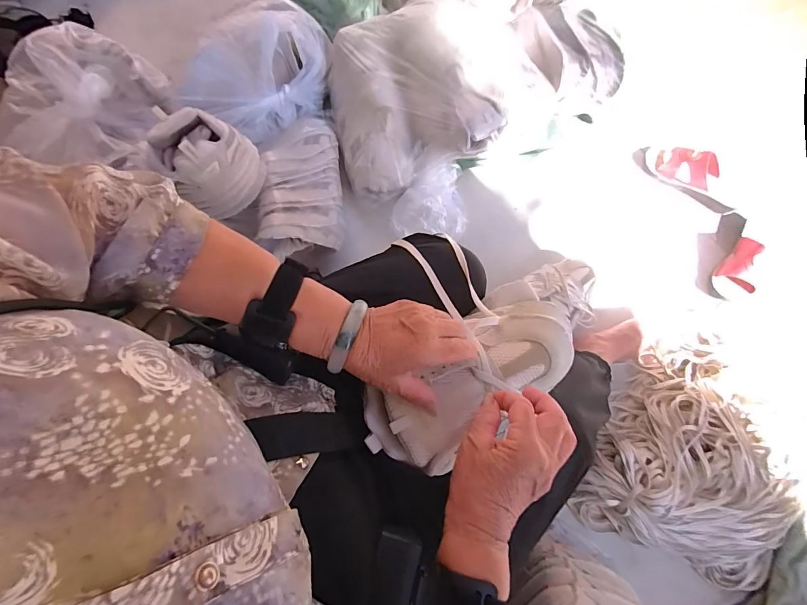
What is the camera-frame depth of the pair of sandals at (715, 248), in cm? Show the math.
Opposite edges: (670, 147), (744, 294)
Real size across the view: about 37.1 cm
Size in pixels = sqrt((744 - 670)^2 + (294 - 147)^2) = 165 px
Focal length: about 390 px
Depth = focal length * real size / size in pixels = 390 * 37.1 / 165 = 87.7 cm
